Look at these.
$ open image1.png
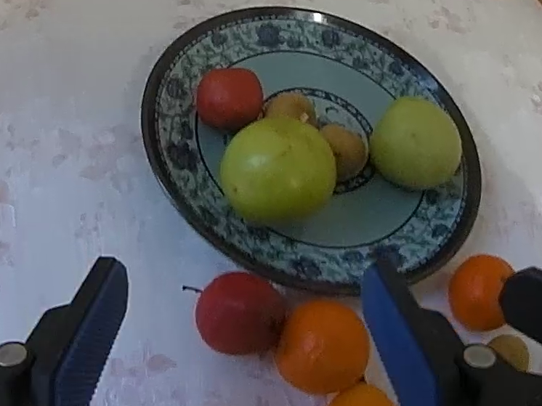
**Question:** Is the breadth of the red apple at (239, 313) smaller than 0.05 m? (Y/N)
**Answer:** Y

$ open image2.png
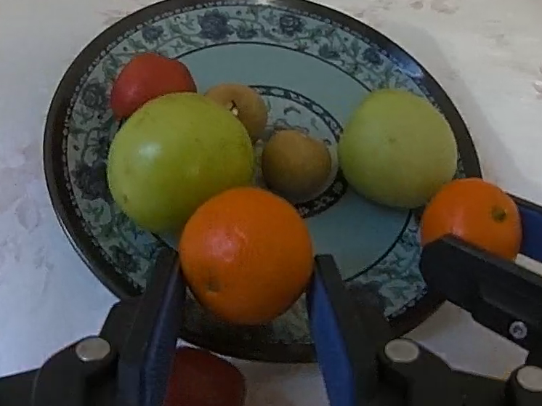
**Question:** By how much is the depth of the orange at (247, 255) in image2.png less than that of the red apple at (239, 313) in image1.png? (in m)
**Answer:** 0.039 m

